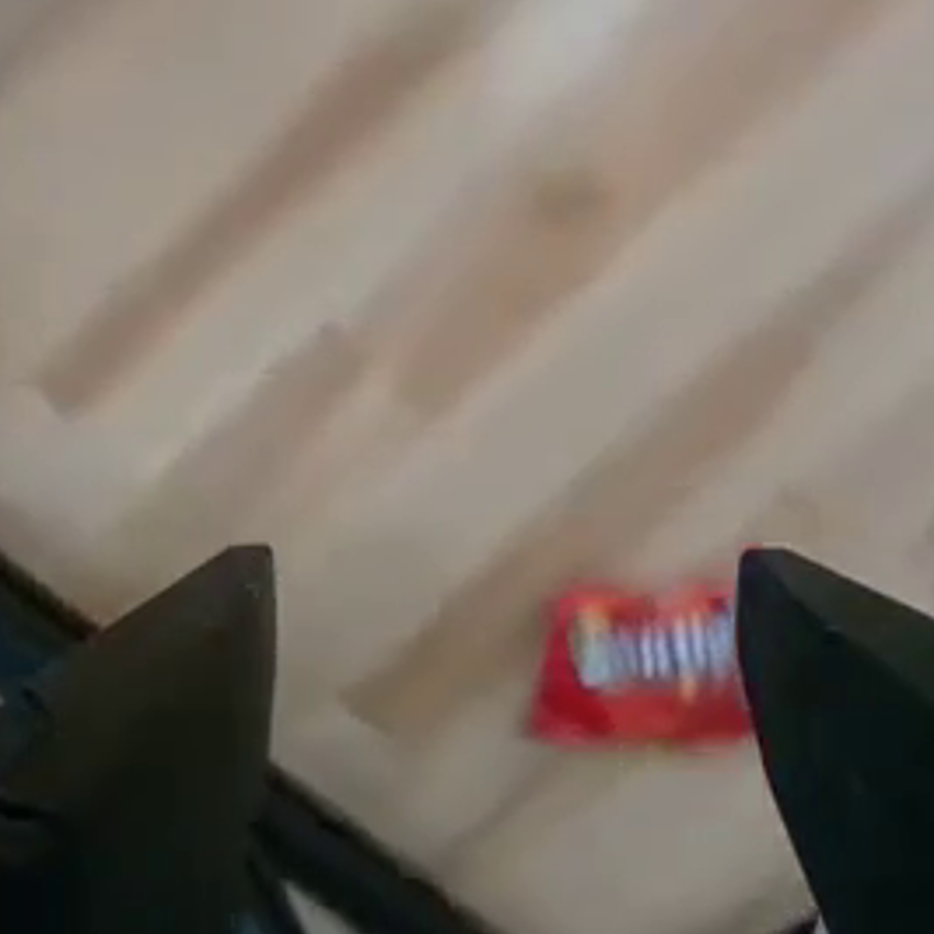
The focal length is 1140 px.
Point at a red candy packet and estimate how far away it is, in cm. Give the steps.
Position in the image: (634, 669)
Edge pixels: (640, 592), (640, 743)
Size in pixels = 743 - 592 = 151 px
Actual size ~ 4.9 cm
Distance = focal length * actual size / size in pixels = 1140 * 4.9 / 151 = 37.0 cm
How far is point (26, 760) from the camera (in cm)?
6.5
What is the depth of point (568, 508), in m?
0.34
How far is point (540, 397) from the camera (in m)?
0.32
